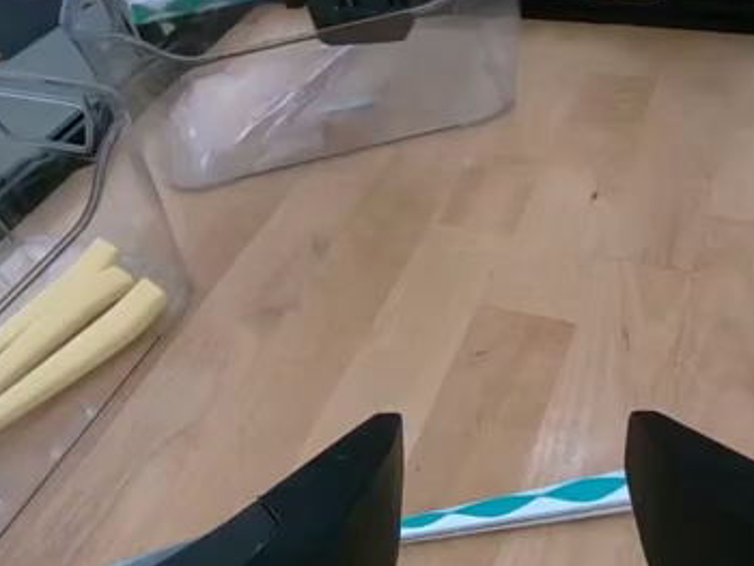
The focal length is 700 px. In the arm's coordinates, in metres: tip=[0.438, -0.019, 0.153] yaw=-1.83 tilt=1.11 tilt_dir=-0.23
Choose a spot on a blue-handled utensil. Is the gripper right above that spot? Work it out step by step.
Blue-handled utensil: pixel (511, 513)
Spot straight below the gripper: below the picture
Gap right in the picture ≈ 0.003 m
Gap up in the picture ≈ 0.069 m
Picture right, in the arm's axes = (cos(yaw), sin(yaw)) = (cos(-1.83), sin(-1.83)) = (-0.256, -0.967)
Picture up, in the arm's axes = (-sin(yaw), cos(yaw)) = (0.967, -0.256)
Move = gap right × picture right + gap up × picture up = 0.003 × (-0.256, -0.967) + 0.069 × (0.967, -0.256) = (0.066, -0.021) m
Target = tip + move = (0.438, -0.019) + (0.066, -0.021) = (0.504, -0.040) m
Distance to move = √(0.066² + (-0.021)²) = 0.069 m
Lined up (within 0.02 m)? 0.069 ≥ 0.02, so no
